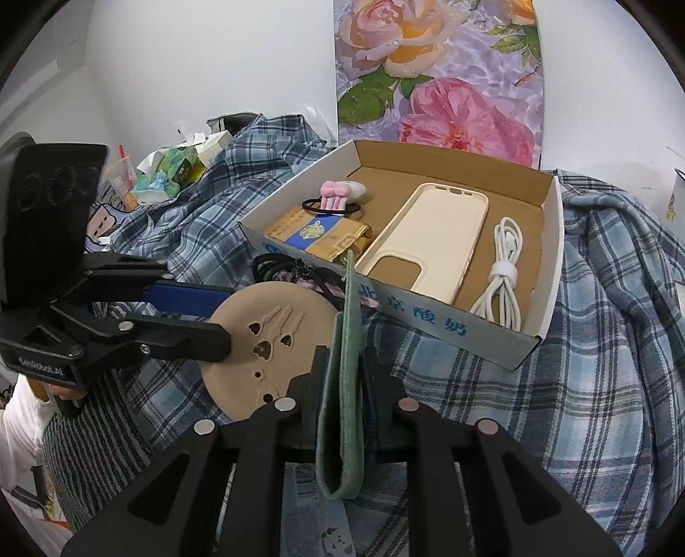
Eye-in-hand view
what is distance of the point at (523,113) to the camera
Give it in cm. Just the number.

18.9

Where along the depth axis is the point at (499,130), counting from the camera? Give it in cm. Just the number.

22.1

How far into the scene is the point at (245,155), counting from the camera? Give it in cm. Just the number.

37.5

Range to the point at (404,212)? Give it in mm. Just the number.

226

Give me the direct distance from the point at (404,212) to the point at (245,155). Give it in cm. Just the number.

30.0

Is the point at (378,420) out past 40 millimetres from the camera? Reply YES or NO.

YES.

